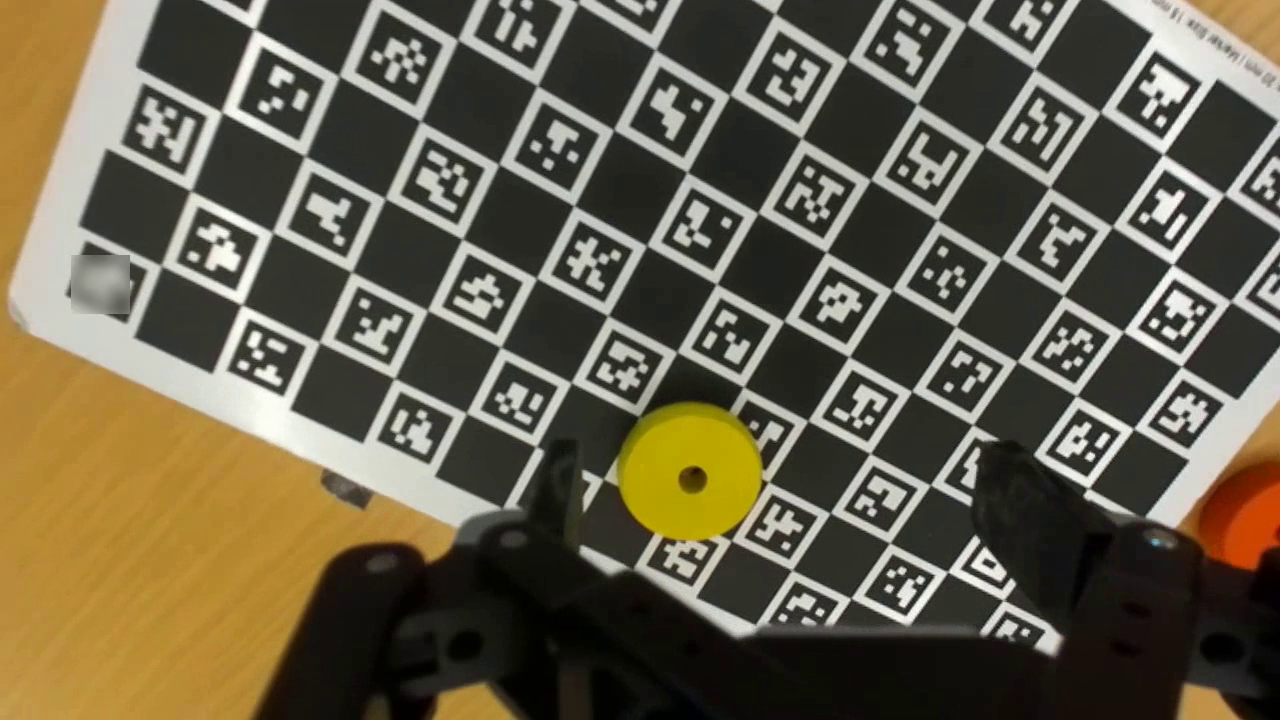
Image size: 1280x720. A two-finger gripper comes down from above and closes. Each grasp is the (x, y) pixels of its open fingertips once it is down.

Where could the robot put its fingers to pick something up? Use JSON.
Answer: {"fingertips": [[579, 490], [795, 439]]}

